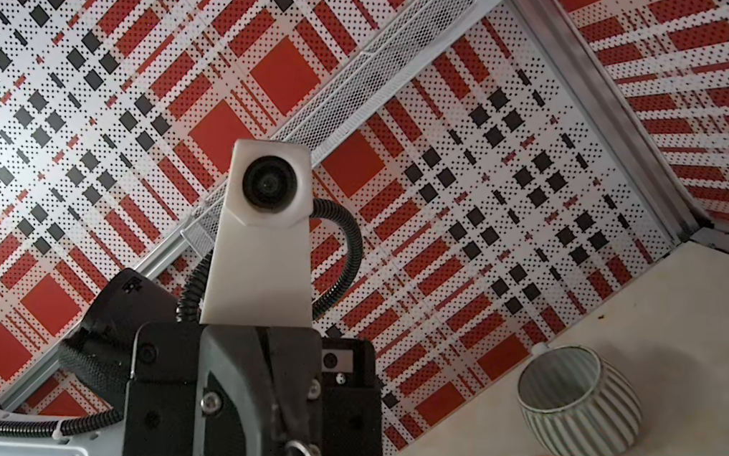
- In this picture, how far from the camera is the spot at pixel 338,29? Answer in inches.
- around 25.3 inches
- Is the camera more than 40 inches away from the spot at pixel 59,393?
- no
- farther from camera: the spot at pixel 113,424 or the spot at pixel 596,220?
- the spot at pixel 596,220
- The spot at pixel 381,297 is how far from the camera? Answer in inches.
- around 28.7 inches
